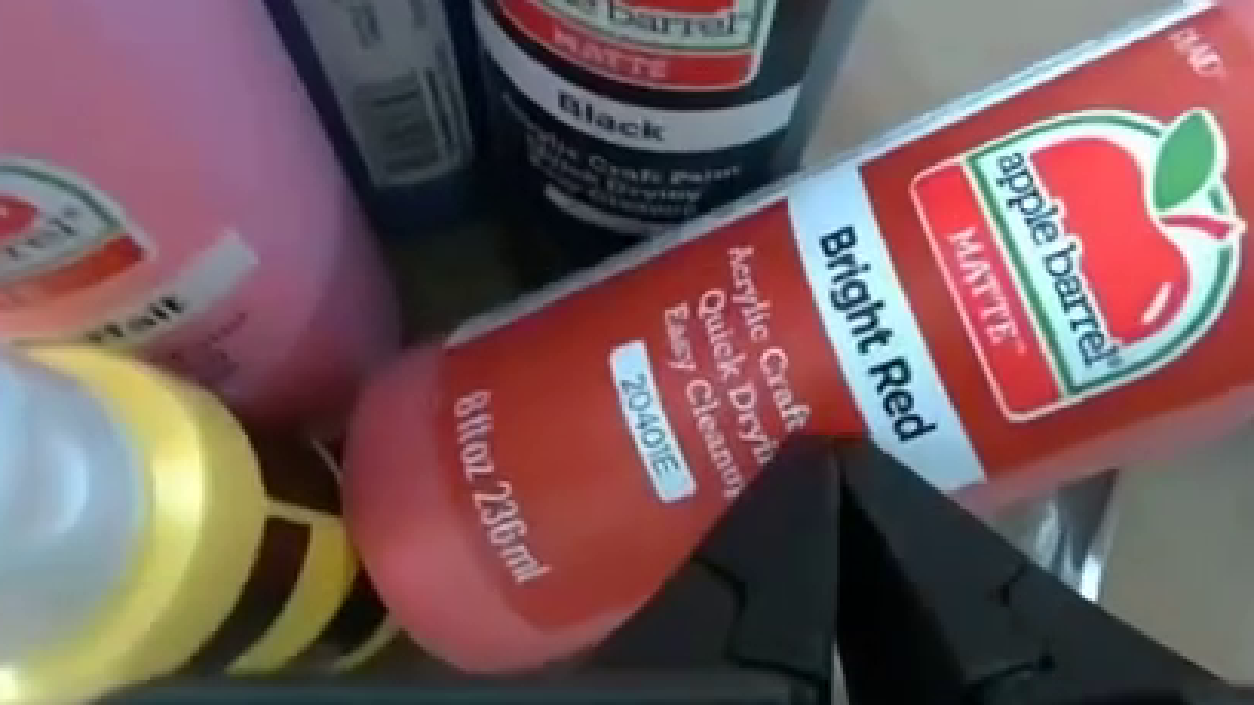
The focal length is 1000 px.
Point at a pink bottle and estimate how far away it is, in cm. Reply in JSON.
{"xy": [1191, 228], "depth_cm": 10.1}
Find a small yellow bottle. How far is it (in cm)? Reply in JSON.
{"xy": [41, 534], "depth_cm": 7.4}
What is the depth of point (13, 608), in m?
0.074
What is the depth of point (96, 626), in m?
0.085
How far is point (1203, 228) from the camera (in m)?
0.100
